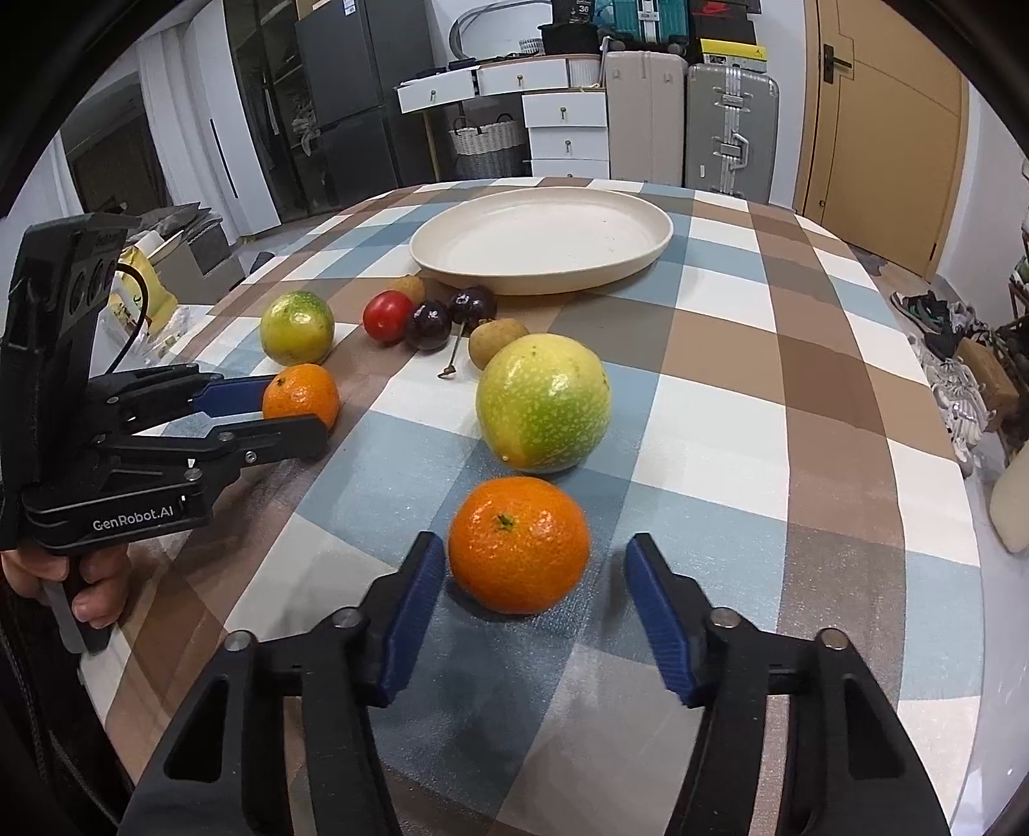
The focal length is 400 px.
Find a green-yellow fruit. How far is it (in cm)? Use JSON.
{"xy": [545, 393], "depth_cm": 11.8}
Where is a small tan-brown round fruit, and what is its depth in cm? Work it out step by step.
Location: (494, 335)
Opposite edges: (470, 356), (515, 319)
Apparent size = √((515 − 470)² + (356 − 319)²) = 58 px
Actual size ≈ 2.7 cm
Distance = focal length × actual size / apparent size = 400 × 2.7 / 58 = 18.6 cm
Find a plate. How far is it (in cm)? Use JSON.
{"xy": [552, 239], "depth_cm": 28.4}
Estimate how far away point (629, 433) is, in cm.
16.0
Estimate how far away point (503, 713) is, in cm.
9.9
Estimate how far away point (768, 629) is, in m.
0.103
